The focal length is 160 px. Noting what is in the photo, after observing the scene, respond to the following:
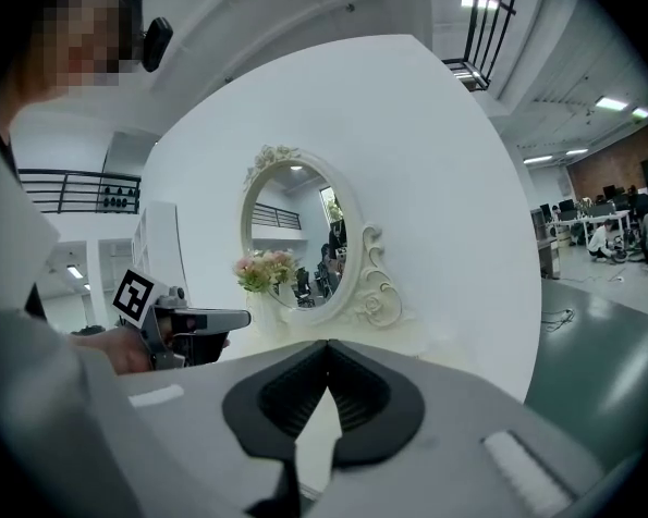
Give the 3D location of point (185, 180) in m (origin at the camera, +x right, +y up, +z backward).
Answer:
(-1.064, 0.602, -0.976)

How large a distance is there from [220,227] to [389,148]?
2.753 ft

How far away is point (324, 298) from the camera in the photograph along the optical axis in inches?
23.83

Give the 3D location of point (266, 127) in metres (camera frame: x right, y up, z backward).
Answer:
(-0.266, 0.596, -0.610)

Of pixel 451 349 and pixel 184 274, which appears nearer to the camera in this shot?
pixel 451 349

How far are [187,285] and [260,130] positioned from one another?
118.1cm

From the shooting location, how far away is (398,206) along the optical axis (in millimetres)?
449

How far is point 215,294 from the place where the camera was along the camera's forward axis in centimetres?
85.7

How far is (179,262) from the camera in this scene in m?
1.05

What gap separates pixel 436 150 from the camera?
1.278 feet

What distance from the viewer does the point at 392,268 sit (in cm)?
46.6

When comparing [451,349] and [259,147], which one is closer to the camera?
[451,349]

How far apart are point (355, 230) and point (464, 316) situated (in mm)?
427

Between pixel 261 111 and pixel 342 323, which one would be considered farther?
pixel 261 111

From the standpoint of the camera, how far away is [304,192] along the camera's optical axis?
0.60 metres

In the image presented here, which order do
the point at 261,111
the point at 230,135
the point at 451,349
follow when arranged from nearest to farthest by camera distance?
the point at 451,349
the point at 261,111
the point at 230,135

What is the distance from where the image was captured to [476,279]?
373mm

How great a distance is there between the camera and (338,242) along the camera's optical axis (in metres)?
0.56

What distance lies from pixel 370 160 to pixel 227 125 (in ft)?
2.98

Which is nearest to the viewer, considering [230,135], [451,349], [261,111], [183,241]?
[451,349]

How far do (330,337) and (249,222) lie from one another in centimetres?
59.4

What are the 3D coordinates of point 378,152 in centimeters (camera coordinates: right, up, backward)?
(17.2, 33.9, -45.4)

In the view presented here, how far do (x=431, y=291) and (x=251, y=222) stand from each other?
0.76m
